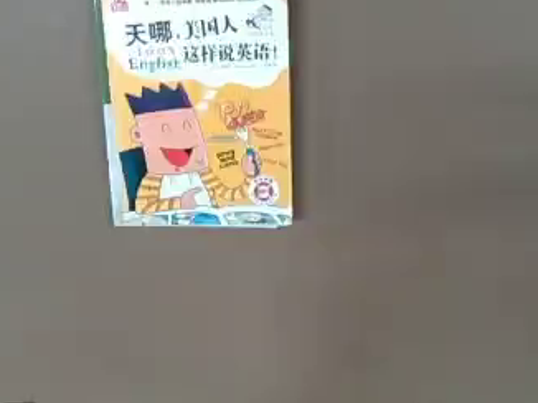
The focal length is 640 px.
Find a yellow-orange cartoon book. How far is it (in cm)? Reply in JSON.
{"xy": [198, 101], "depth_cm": 61.9}
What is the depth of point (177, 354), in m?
0.731
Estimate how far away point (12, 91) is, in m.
0.658
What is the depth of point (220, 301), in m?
0.708
